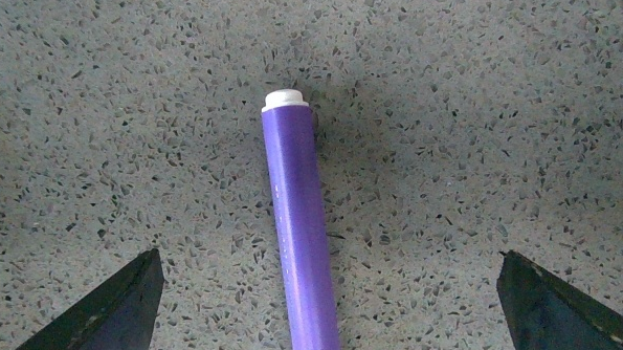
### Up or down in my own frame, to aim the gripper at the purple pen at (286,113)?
up

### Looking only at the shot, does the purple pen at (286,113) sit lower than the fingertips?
no

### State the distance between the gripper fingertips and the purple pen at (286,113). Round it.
0.05 m

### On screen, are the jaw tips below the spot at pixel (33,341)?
no

